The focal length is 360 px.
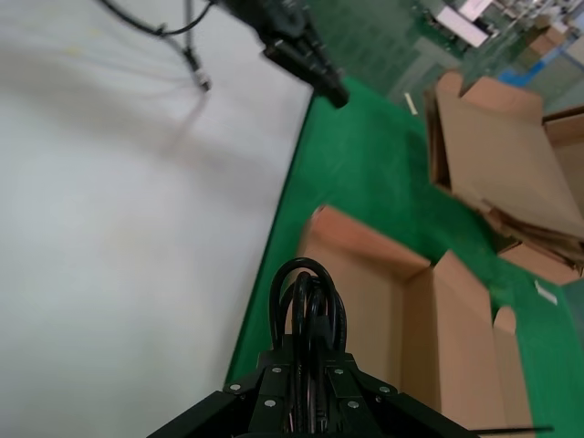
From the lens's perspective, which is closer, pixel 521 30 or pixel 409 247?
pixel 409 247

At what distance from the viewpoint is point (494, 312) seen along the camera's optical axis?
567mm

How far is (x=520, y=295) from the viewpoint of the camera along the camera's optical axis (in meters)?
0.621

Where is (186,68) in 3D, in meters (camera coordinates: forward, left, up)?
(0.622, 0.187, 0.265)

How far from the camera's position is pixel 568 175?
2.007 ft

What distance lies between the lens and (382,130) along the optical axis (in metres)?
0.707

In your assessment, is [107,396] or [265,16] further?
[265,16]

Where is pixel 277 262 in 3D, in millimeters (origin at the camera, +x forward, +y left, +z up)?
(446, 20, -52)

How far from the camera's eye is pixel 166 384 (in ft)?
1.098

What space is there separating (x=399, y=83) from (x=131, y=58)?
2.636 meters

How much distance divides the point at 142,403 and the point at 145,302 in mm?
96

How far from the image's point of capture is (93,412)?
0.297 meters

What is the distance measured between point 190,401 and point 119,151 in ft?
1.033

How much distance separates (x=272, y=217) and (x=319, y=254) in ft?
0.289

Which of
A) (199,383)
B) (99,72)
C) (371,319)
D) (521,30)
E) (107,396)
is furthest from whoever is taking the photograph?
(521,30)

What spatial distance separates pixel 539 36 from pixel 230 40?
5.723 metres

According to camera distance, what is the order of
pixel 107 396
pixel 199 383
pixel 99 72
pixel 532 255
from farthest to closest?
pixel 532 255
pixel 99 72
pixel 199 383
pixel 107 396

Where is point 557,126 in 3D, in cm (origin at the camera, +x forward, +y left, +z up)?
(64.4, -48.0, 17.2)

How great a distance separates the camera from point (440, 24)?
381.7 cm

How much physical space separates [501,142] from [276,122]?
38.2 centimetres

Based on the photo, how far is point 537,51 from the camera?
15.656 feet

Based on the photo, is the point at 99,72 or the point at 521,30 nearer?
the point at 99,72

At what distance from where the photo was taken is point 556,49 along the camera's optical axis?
4767 millimetres
